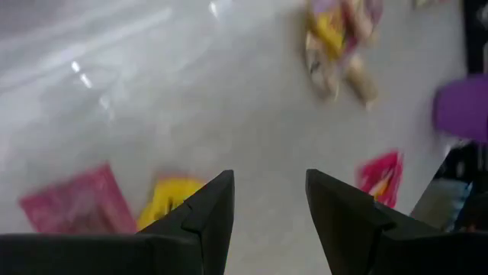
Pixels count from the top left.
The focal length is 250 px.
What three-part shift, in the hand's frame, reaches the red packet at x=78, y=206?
left 12.7cm, then down 4.7cm, then forward 4.8cm
